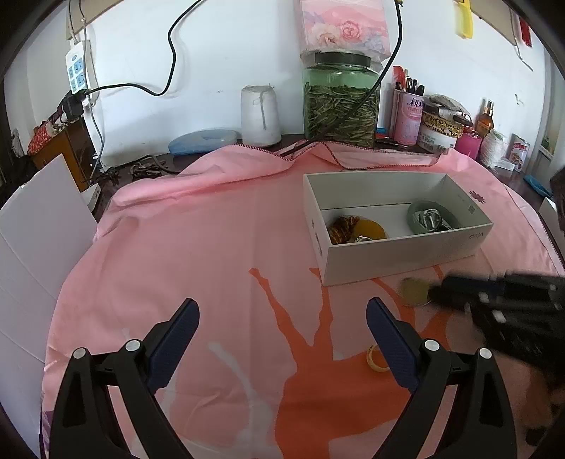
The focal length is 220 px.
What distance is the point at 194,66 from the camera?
0.974 feet

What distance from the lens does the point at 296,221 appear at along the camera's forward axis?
8.68 inches

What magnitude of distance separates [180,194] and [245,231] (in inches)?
4.86

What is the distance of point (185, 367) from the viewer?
12.3cm

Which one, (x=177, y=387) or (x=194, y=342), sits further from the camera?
(x=194, y=342)

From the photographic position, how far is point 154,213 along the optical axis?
0.245 metres

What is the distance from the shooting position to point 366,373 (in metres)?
0.116

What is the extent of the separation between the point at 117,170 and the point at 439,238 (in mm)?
623

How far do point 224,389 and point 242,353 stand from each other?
2.9cm

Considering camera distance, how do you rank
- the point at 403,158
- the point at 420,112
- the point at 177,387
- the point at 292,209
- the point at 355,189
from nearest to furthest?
1. the point at 177,387
2. the point at 355,189
3. the point at 292,209
4. the point at 403,158
5. the point at 420,112

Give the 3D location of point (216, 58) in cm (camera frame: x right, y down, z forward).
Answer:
(-12.7, -34.8, 29.2)

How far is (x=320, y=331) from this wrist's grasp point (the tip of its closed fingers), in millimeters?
40

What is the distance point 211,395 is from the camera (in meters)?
0.110

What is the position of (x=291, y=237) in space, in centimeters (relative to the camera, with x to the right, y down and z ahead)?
(0.7, -0.2, 20.5)

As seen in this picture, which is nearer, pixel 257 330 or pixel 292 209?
pixel 257 330

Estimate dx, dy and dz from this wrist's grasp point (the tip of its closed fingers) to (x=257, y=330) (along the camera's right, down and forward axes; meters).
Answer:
(-0.018, 0.029, 0.014)

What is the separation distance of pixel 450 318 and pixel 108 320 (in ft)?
0.992

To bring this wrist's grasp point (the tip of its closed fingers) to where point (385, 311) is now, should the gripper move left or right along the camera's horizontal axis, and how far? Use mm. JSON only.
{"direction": "right", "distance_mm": 49}

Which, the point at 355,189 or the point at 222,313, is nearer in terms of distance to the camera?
the point at 222,313

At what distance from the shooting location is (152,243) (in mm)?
211

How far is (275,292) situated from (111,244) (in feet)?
0.655

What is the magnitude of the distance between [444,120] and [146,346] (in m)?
0.526

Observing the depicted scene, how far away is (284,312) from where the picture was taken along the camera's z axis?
0.503 feet

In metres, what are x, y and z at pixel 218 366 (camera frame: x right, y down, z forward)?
(-0.044, 0.086, 0.125)

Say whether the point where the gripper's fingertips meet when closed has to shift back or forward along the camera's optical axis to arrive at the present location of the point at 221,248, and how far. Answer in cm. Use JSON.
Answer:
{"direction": "forward", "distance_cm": 7.0}

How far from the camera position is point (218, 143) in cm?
37.1

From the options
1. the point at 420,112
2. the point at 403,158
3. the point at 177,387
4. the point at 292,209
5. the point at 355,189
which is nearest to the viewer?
the point at 177,387
